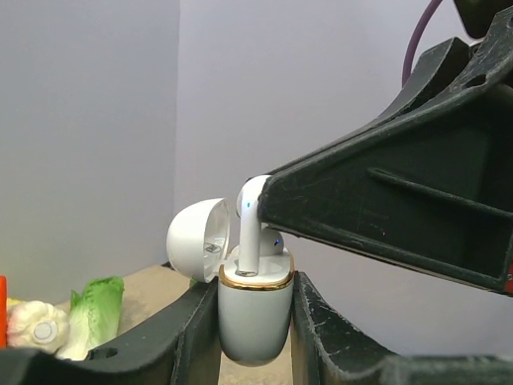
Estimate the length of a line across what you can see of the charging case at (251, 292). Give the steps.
Actual span: about 5.3 cm
Edge pixels: (197, 203), (283, 345)
Span in pixels = sqrt((283 - 197)^2 + (345 - 203)^2) = 166 px
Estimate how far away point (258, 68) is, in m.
0.761
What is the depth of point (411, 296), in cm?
71.0
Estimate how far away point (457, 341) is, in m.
0.689
